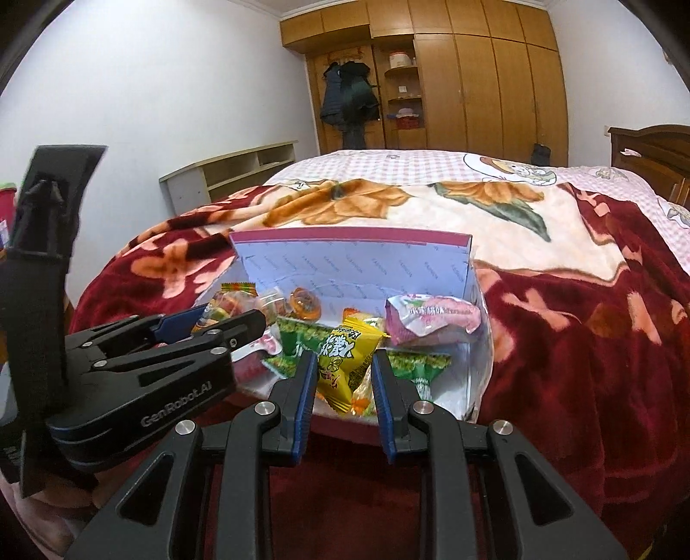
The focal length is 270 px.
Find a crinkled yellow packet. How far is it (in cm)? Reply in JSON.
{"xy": [340, 374], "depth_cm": 11.4}
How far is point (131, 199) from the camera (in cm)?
108.4
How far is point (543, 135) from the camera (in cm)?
181.4
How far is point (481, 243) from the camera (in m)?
0.40
